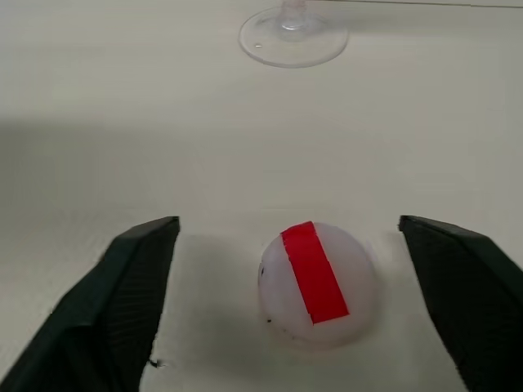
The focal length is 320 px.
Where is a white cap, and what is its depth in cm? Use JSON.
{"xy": [318, 282], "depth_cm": 8.6}
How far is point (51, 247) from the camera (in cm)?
12.2
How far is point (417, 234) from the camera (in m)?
0.090
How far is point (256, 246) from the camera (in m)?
0.111
